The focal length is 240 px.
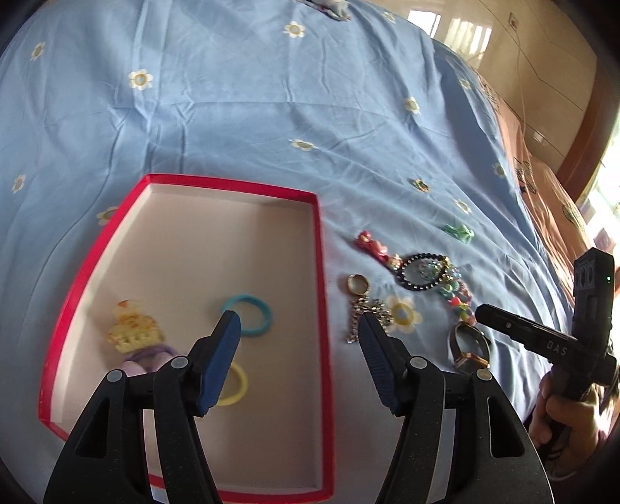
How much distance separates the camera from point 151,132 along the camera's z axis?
0.32m

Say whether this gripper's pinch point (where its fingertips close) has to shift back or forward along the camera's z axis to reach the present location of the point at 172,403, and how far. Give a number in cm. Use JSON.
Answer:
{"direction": "back", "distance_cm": 7.8}

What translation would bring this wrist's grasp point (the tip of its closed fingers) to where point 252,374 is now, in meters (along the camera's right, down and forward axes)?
(-0.034, 0.053, 0.026)

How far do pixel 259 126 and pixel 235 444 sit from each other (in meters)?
0.44

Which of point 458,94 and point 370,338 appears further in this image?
point 458,94

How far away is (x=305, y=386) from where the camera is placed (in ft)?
0.52

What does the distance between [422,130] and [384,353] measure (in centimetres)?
58.8

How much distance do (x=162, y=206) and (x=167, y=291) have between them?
0.378 feet

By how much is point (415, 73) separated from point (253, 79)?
0.44 meters

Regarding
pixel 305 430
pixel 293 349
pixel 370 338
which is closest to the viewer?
pixel 370 338

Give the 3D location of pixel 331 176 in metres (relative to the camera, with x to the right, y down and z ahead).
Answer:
(0.047, -0.115, 0.334)

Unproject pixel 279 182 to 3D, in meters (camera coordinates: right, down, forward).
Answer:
(-0.024, -0.089, 0.287)

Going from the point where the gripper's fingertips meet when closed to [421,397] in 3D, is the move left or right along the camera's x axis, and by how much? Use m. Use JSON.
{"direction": "right", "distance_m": 0.036}

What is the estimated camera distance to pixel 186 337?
0.537ft

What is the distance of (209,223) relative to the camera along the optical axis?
0.24 meters

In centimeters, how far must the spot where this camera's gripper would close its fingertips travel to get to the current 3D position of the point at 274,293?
7.8

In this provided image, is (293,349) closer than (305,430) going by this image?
No

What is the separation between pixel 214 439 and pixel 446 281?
0.29 metres

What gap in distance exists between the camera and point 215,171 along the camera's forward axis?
285mm

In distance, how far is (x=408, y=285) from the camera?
0.796 ft

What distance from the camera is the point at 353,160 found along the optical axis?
1.262 feet

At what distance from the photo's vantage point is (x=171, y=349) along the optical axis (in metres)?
0.15

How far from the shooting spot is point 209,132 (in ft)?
1.13

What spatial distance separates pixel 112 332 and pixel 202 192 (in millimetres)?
186

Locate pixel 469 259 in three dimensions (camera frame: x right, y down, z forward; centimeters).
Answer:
(24.9, 0.8, 28.4)

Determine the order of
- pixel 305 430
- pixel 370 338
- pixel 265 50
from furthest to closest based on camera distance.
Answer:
pixel 265 50, pixel 305 430, pixel 370 338

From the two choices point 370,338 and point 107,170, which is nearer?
point 370,338
